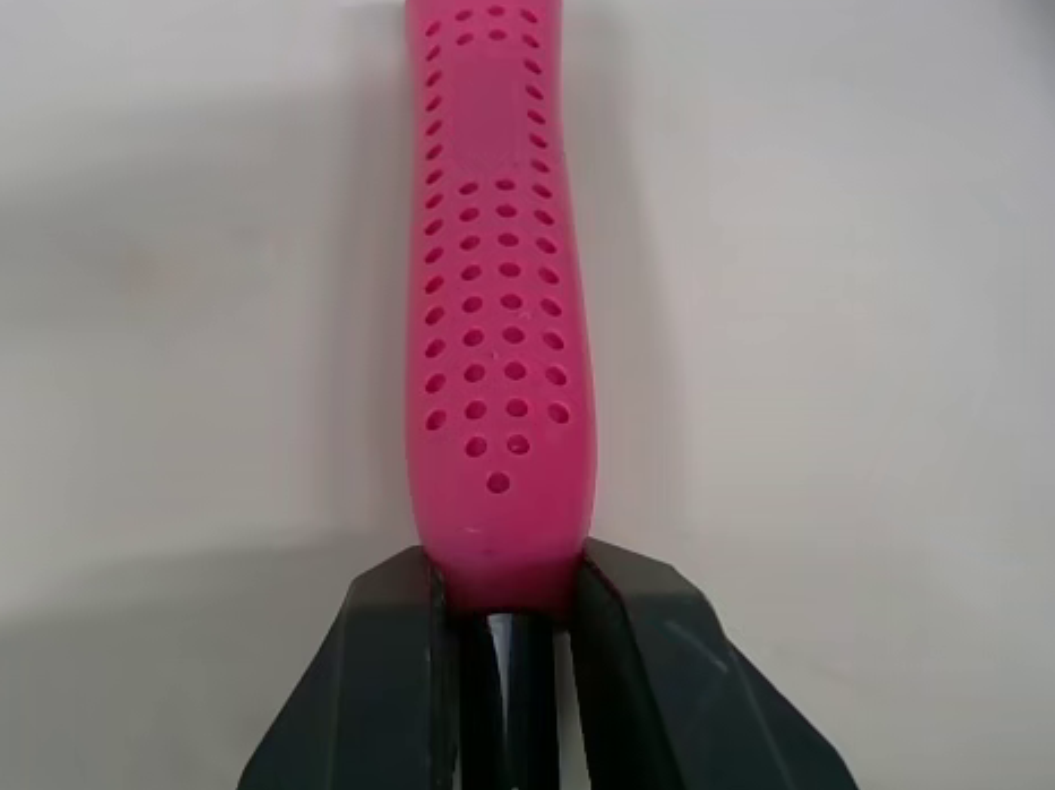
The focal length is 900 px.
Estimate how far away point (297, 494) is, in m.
0.11
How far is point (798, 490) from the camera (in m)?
0.11
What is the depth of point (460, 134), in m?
0.12
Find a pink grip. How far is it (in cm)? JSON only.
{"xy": [501, 413], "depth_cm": 9.3}
